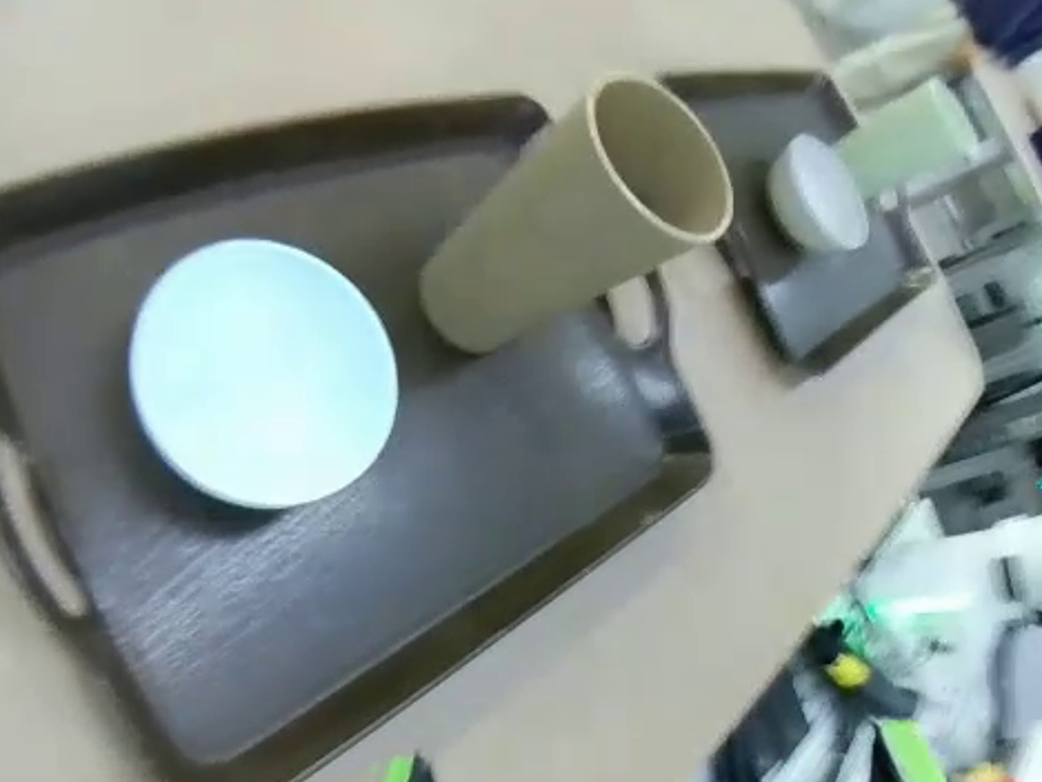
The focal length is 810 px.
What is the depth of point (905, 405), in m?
0.812
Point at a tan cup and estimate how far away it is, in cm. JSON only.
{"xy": [618, 187], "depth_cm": 30.8}
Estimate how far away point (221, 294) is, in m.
0.308
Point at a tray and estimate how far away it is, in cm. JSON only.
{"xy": [258, 640], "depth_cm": 32.4}
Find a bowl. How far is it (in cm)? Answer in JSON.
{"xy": [263, 376], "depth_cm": 33.7}
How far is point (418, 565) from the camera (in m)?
0.389
